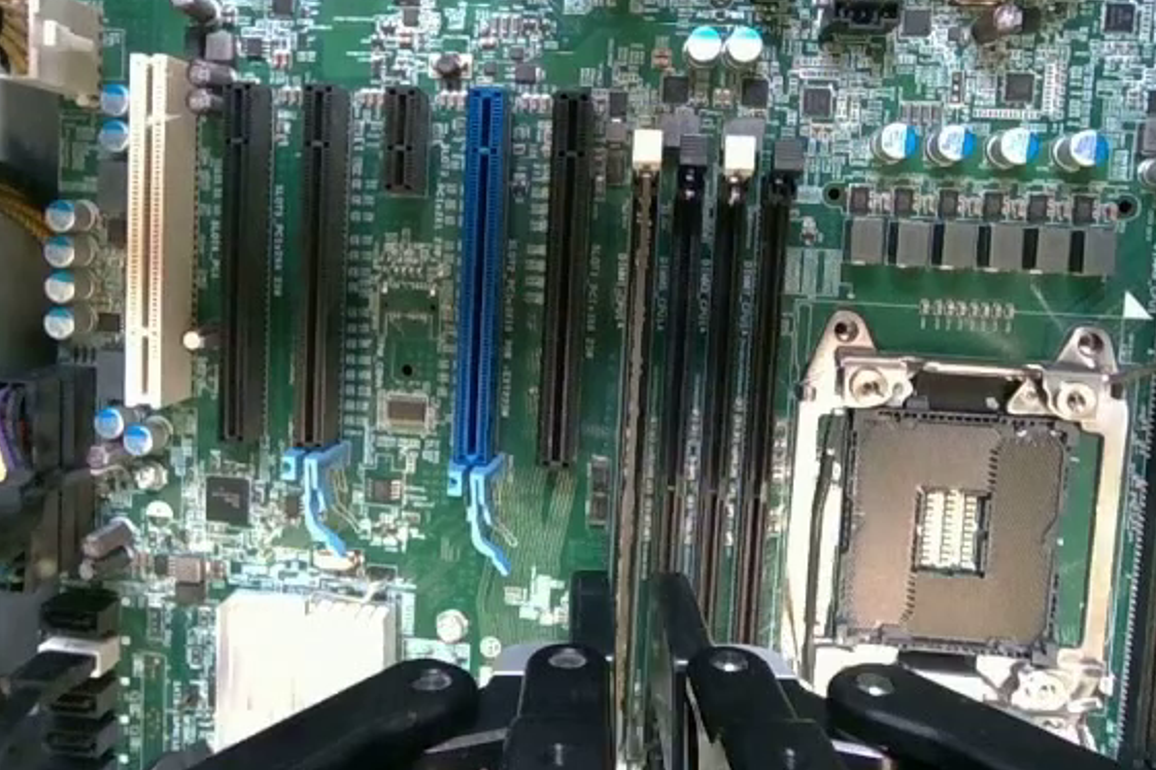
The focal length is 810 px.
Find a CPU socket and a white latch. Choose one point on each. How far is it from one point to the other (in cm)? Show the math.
CPU socket: pixel (948, 509), depth ≈ 19.5 cm
White latch: pixel (648, 151), depth ≈ 18.0 cm
Gap across the image ≈ 11.2 cm
Depth gap = 19.5 - 18.0 = 1.5 cm
Straight-line distance = sqrt(gap across the image^2 + depth gap^2) = sqrt(11.2^2 + 1.5^2) = 11.3 cm
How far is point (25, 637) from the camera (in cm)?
21.7
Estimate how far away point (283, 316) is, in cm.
20.9
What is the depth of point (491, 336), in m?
0.196
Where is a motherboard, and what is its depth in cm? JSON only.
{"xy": [388, 231], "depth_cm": 20.6}
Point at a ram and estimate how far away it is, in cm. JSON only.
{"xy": [635, 408], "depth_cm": 19.9}
